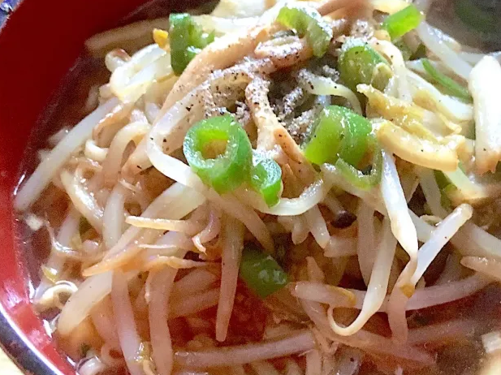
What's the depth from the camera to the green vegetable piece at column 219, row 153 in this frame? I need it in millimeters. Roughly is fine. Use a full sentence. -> From where the picture was taken, the green vegetable piece at column 219, row 153 is about 287 mm away.
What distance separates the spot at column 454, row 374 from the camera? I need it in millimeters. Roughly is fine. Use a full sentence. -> From where the picture was taken, the spot at column 454, row 374 is about 297 mm away.
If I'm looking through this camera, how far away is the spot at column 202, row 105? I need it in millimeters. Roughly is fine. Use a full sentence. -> Relative to the camera, the spot at column 202, row 105 sits at a depth of 299 mm.
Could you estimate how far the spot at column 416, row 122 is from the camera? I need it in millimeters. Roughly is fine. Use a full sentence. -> The distance between the lens and the spot at column 416, row 122 is 298 mm.
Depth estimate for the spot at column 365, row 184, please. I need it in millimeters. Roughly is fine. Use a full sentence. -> In this image, the depth of the spot at column 365, row 184 is roughly 286 mm.
